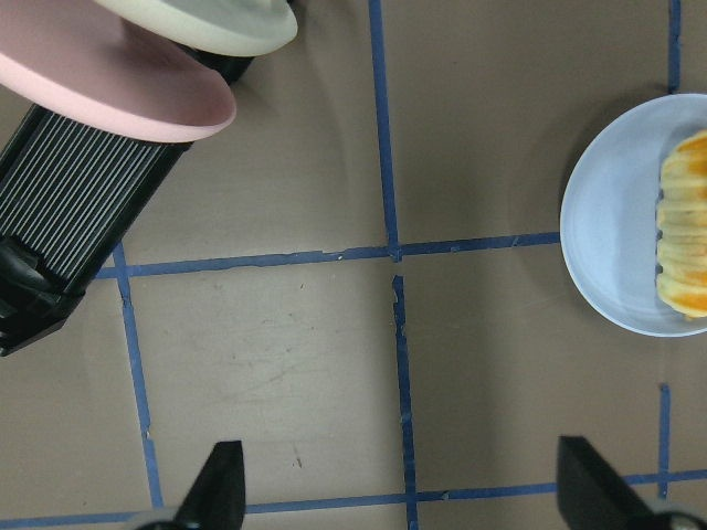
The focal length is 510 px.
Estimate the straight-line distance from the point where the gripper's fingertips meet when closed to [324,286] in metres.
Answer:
0.297

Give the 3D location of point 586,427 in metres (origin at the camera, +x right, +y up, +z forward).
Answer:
(0.213, -0.153, 0.478)

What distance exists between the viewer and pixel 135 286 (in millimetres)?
450

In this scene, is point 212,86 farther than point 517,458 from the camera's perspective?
No

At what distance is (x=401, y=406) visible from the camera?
0.472 metres

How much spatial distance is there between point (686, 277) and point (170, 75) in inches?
16.86

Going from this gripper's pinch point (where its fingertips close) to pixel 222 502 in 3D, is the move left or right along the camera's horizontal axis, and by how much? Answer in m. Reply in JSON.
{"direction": "left", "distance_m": 0.045}

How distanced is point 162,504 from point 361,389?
22.1cm

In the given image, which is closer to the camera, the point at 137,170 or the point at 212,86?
the point at 212,86

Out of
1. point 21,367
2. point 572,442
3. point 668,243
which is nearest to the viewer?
point 572,442

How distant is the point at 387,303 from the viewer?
1.493 feet

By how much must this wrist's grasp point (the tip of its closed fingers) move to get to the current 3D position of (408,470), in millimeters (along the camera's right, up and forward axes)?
(35, -137, 322)

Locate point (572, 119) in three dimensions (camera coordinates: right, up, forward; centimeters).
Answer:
(18.1, 12.2, 43.1)

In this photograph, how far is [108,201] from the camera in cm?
40.8

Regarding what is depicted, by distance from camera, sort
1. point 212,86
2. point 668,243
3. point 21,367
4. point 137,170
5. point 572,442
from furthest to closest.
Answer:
point 21,367
point 668,243
point 137,170
point 212,86
point 572,442

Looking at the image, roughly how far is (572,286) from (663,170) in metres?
0.123

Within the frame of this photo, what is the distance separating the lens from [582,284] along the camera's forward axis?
0.433m

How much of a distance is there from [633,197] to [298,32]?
0.316 metres

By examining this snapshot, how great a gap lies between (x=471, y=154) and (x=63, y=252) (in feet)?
1.135

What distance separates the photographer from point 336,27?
415 millimetres

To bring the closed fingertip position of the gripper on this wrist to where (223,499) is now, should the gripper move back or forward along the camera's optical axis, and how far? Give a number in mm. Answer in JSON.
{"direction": "back", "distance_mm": 35}

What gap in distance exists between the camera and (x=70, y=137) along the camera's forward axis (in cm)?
39.9

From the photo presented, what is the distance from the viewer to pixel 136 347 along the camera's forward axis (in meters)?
0.459

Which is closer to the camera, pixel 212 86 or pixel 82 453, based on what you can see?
pixel 212 86

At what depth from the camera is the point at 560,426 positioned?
477mm

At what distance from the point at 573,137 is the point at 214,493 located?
414 mm

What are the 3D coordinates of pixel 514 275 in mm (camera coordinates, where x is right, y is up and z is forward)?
(138, -10, 453)
